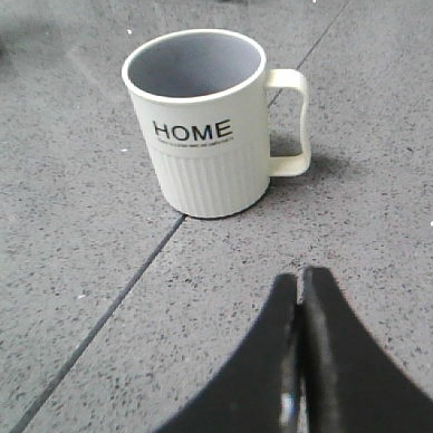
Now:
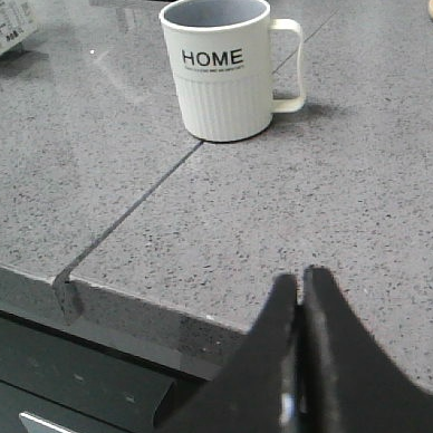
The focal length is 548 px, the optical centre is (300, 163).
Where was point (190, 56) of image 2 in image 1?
[163, 129]
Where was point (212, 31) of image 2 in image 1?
[190, 103]
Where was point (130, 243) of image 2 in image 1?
[90, 393]
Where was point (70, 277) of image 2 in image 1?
out of view
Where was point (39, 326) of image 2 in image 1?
out of view
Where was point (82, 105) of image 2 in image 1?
[39, 153]
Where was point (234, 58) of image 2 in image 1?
[221, 131]
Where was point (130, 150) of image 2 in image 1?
[95, 229]
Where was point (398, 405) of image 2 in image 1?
on the gripper
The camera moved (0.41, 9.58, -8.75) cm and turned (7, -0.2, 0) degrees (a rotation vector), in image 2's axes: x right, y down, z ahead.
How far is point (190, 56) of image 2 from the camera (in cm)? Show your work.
Match in image 1: (163, 129)
Lens distortion: small
Without the rotation = (163, 129) rotated by (-7, 0.2, 0) degrees = (165, 196)
Parallax in y = 196 - 56 = 140 px
Pixels from centre = 196 - 163 = 33 px
Depth = (focal length × move down - pixels from centre × move ahead) / parallax = (548 × 9.58 - 33 × (-8.75)) / 140 = (5249.84 - (-288.75)) / 140 = 5538.59 / 140 = 39.6 cm
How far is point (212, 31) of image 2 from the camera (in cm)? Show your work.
Match in image 1: (190, 103)
Lens distortion: small
Without the rotation = (190, 103) rotated by (-7, 0.2, 0) degrees = (193, 170)
Parallax in y = 170 - 31 = 139 px
Pixels from centre = 170 - 163 = 7 px
Depth = (focal length × move down - pixels from centre × move ahead) / parallax = (548 × 9.58 - 7 × (-8.75)) / 139 = (5249.84 - (-61.25)) / 139 = 5311.09 / 139 = 38.2 cm
